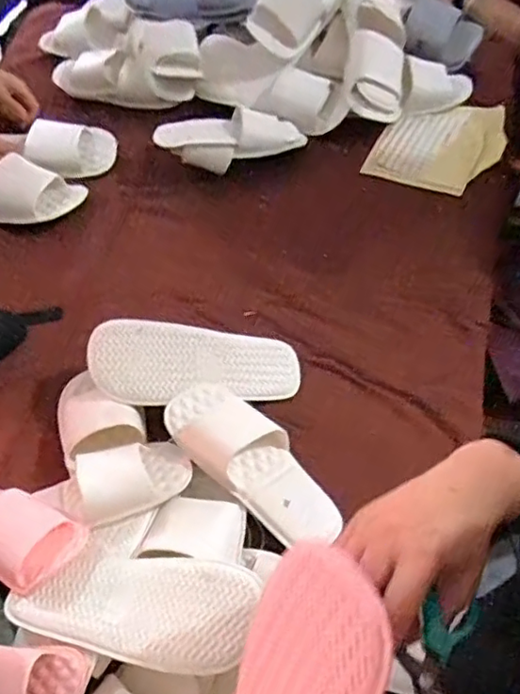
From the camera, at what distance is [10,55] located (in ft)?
4.957

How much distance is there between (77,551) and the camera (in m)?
0.621

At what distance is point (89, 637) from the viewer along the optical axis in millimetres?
553

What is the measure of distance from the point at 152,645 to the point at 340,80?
38.97 inches

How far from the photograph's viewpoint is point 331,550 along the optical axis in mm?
327

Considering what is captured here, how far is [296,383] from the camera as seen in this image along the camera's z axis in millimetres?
805

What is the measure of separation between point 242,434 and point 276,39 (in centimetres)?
73.2

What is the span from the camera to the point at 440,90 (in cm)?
114.7

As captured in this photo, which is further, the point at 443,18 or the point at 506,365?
the point at 443,18

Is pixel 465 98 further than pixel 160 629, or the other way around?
pixel 465 98

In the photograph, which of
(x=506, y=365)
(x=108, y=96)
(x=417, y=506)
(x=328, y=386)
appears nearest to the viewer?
(x=417, y=506)

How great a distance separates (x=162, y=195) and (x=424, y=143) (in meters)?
0.452

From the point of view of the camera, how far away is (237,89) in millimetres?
1195

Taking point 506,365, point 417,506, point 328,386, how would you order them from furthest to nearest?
point 506,365 → point 328,386 → point 417,506

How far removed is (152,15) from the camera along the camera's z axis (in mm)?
1253

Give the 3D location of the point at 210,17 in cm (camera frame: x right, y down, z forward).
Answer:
(-9.2, -57.3, 124.8)

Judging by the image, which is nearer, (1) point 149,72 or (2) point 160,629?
(2) point 160,629

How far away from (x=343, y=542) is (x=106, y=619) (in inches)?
12.65

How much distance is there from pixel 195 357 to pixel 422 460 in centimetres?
31.2

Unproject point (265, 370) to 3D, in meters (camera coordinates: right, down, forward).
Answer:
(0.006, 0.039, 0.803)

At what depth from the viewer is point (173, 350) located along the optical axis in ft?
2.564

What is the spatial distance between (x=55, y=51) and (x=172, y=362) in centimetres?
82.1

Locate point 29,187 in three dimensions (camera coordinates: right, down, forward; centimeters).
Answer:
(-37.0, -23.9, 104.1)
